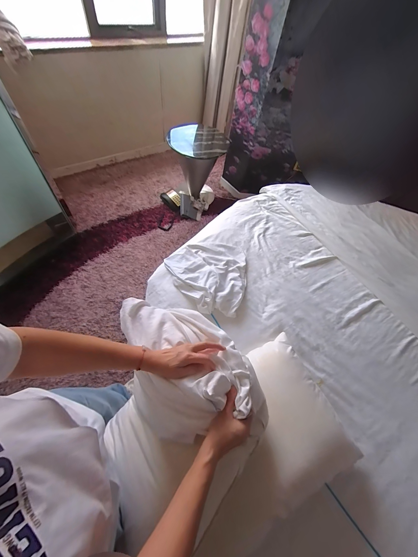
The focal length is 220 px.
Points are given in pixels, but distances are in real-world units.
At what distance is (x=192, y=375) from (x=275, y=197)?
4.177 feet

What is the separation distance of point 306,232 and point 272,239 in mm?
226

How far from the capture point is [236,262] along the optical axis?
111.6cm

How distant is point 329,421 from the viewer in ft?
2.251

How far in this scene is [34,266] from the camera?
1.470 meters

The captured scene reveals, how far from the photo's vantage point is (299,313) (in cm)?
100.0

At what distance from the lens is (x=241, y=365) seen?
516mm

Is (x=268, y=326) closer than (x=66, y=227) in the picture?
Yes

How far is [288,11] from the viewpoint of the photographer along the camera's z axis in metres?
1.130

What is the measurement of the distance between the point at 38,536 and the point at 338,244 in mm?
1413

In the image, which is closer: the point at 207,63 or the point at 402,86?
the point at 402,86

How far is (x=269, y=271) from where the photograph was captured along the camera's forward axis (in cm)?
112.4

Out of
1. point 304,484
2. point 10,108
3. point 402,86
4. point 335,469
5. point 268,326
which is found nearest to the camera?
point 304,484

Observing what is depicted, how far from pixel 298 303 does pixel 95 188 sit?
6.599ft

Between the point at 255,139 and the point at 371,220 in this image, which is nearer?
the point at 371,220

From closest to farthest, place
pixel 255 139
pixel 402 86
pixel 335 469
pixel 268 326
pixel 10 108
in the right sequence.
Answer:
pixel 335 469
pixel 268 326
pixel 402 86
pixel 255 139
pixel 10 108

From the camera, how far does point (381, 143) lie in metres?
1.437

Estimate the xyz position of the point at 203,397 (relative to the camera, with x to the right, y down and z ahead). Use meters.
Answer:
(-0.010, 0.236, 0.440)

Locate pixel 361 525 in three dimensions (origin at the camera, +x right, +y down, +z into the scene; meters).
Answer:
(0.454, 0.736, 0.665)

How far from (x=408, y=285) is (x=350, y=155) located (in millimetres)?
1002

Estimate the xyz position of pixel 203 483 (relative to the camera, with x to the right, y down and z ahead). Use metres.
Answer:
(-0.010, 0.335, 0.364)

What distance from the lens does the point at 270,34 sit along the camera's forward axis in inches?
48.57

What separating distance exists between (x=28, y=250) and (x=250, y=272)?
4.785 ft
